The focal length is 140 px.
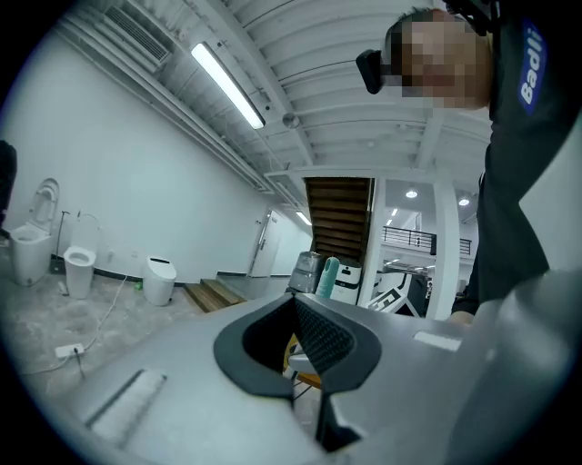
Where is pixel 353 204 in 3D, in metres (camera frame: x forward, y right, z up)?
(2.591, 1.203, 0.455)

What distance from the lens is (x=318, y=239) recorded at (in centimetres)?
363.3

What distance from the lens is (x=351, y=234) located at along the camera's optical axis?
10.051ft

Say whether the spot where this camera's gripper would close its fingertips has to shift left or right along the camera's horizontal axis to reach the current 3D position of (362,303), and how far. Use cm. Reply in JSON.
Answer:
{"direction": "right", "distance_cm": 85.8}

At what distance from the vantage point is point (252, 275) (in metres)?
3.544

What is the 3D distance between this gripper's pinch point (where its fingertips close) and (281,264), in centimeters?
496.8

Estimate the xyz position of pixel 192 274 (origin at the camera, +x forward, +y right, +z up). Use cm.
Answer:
(213.3, -187.6, -88.4)

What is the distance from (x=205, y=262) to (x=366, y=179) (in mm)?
3335

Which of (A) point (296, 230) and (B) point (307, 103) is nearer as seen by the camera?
(B) point (307, 103)

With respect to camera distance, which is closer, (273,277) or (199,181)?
(199,181)

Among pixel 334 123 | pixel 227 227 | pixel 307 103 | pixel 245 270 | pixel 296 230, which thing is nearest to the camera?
pixel 307 103

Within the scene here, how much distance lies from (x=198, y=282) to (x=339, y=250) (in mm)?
3331

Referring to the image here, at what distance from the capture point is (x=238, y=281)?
108.90 inches

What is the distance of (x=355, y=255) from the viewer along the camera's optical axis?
10.731 feet

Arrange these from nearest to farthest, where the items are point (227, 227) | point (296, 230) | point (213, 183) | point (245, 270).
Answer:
point (213, 183), point (227, 227), point (245, 270), point (296, 230)

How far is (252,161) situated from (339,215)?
86.50 inches

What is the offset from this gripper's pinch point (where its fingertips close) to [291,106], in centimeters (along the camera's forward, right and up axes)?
(125.2, -3.0, 154.8)

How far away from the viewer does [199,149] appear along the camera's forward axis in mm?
1925

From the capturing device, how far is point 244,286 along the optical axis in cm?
261.6

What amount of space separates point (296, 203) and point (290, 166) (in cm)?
130.1

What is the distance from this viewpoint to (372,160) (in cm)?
183.8

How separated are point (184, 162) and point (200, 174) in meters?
0.362

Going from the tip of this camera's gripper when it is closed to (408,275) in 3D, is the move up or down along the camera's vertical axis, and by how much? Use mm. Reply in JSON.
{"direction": "down", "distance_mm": 602}

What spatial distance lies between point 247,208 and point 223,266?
4.786 ft

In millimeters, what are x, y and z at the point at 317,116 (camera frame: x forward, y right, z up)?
(1447, 313, 1414)

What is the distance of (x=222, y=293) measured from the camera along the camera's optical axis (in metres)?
2.033

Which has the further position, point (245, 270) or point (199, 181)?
point (245, 270)
